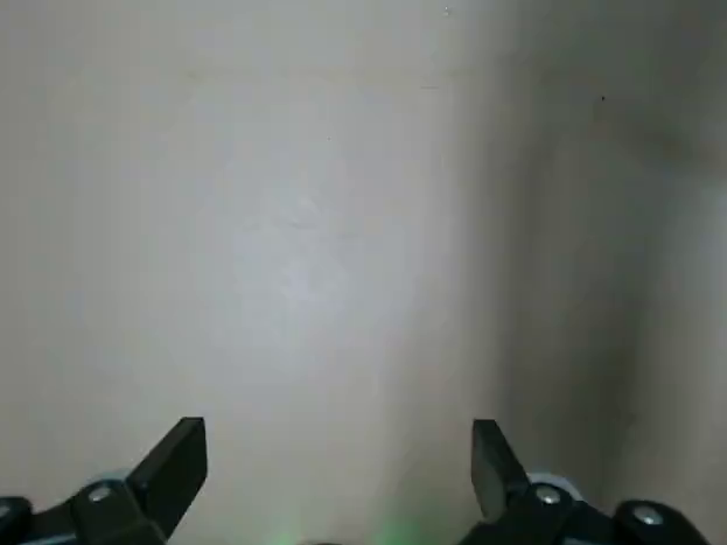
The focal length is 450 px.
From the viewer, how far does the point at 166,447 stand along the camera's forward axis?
11.7cm

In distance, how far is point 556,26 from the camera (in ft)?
1.547

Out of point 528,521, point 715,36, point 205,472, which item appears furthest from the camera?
point 715,36

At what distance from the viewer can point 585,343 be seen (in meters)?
0.556

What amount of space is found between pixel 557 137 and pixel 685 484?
19.46 inches

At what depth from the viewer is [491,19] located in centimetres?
47.5

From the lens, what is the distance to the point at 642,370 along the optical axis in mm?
559

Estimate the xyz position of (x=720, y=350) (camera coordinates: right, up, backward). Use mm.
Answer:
(437, -96, -545)

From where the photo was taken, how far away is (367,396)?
0.598m

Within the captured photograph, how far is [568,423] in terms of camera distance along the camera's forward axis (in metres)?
0.585

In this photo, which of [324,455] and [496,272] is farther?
[324,455]

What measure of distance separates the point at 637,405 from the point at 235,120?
609mm

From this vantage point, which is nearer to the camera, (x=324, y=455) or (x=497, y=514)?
(x=497, y=514)

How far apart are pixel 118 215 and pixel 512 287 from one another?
0.494 metres

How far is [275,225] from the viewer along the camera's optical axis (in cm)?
55.0

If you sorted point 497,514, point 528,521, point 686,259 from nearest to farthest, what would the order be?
1. point 528,521
2. point 497,514
3. point 686,259

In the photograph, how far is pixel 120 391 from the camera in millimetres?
627

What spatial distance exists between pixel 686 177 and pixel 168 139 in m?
0.593

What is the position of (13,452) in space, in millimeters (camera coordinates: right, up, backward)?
(-521, -268, -668)

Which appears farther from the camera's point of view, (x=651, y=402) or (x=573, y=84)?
(x=651, y=402)

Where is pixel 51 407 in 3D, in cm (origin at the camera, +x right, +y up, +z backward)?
(-44.6, -19.4, -64.3)

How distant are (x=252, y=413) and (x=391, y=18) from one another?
518 millimetres

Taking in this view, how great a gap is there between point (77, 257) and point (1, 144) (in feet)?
0.516
